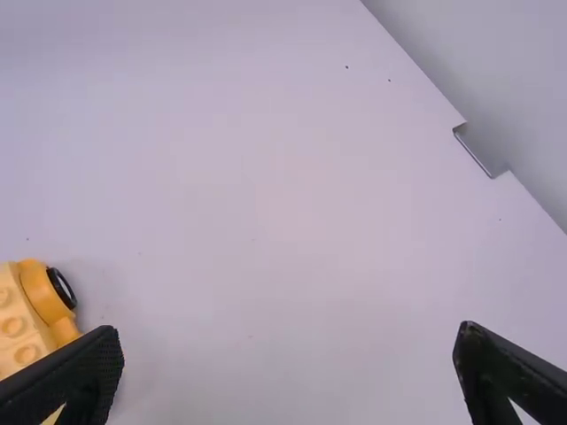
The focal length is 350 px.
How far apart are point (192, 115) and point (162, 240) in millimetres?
112

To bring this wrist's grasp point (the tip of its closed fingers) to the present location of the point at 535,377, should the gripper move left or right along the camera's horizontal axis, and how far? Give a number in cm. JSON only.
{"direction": "right", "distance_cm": 4.6}

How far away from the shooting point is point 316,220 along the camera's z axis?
0.272 meters

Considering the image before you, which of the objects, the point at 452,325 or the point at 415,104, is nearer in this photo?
the point at 452,325

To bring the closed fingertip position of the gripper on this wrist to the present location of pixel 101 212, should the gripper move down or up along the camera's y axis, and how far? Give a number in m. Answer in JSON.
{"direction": "up", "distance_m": 0.038}

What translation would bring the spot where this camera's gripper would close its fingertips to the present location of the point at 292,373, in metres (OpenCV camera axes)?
(0.005, 0.065, 0.126)

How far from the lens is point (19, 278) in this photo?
17.9 cm

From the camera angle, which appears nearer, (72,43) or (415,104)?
(72,43)

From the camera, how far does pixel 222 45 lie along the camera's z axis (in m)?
0.330

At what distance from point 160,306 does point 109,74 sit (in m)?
0.198

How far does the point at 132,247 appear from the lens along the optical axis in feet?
0.755

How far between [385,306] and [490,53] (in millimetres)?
282

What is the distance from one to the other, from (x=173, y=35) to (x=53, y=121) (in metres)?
0.136

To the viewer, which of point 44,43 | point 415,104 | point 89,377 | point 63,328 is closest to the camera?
point 89,377

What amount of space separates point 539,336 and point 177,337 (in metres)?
0.279

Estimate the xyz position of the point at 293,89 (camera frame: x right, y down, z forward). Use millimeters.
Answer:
(9, -120, 327)

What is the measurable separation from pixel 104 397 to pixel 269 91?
0.285m

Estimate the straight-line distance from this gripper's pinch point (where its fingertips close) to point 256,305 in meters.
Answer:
0.142

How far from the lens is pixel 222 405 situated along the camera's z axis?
0.204 m

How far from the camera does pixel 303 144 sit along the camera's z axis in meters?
0.302

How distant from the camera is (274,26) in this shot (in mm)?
361

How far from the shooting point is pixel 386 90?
0.360 meters

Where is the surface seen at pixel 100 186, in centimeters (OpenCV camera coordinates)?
(-12.9, -2.1, 24.3)

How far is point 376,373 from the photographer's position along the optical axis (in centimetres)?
23.3

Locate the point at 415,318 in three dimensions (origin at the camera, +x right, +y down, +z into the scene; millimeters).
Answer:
(98, 76, 257)

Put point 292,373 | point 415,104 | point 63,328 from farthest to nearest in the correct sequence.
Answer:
point 415,104 > point 292,373 > point 63,328

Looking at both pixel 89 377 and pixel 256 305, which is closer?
pixel 89 377
